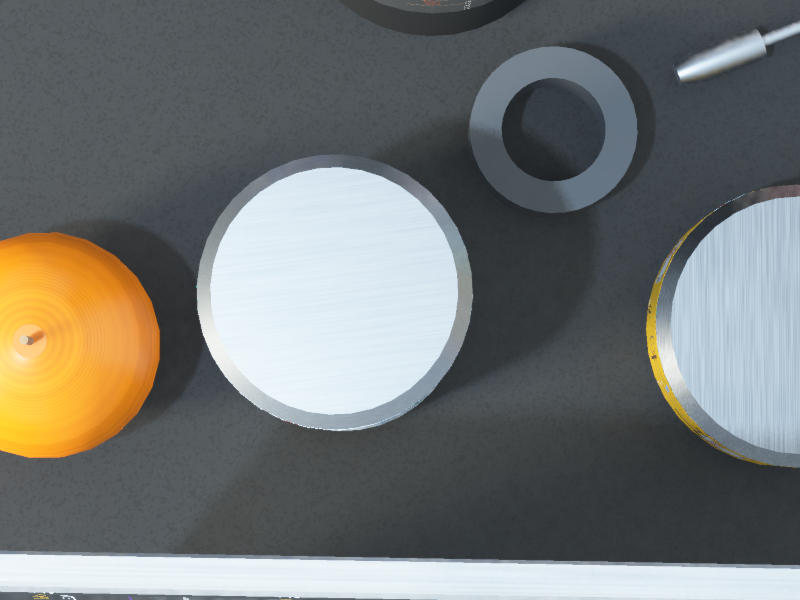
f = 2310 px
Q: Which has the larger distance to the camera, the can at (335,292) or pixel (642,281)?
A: Pixel (642,281)
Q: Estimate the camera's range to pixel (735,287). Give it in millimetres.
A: 689 mm
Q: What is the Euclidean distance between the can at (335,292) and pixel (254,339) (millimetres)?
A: 25 mm
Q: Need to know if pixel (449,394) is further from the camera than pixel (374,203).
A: Yes
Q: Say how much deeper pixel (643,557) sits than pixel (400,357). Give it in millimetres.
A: 106 mm
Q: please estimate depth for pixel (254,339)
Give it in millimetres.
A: 613 mm
